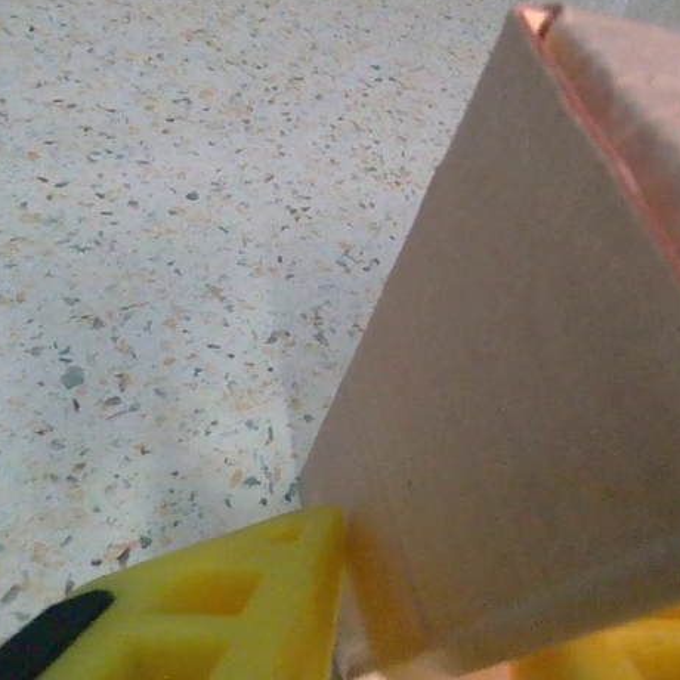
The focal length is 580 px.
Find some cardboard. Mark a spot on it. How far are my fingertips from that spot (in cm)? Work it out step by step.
Where the fingertips would meet: at (420, 535), depth ≈ 9.3 cm
Cardboard: at (562, 451), depth ≈ 5.2 cm
Forward = object depth - fingertip depth = 5.2 - 9.3 = -4.1 cm
Right of the fingertips ≈ 1.2 cm
Down from the fingertips ≈ -2.3 cm
Straight-line distance = sqrt(forward^2 + right^2 + down^2) = sqrt((-4.1)^2 + 1.2^2 + (-2.3)^2) = 4.9 cm
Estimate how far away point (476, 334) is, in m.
0.07
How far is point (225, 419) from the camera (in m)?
0.12
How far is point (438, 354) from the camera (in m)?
0.07
